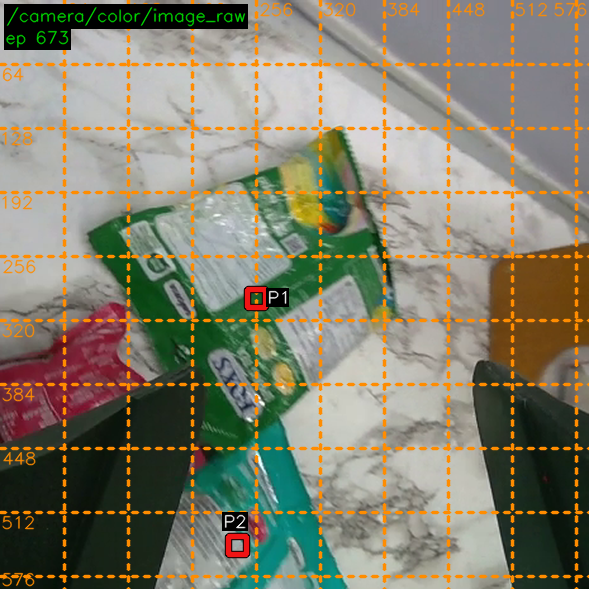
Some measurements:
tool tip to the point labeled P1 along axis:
10.0 centimeters
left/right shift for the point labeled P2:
left: 5.7 centimeters
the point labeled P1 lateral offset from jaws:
left: 5.0 centimeters
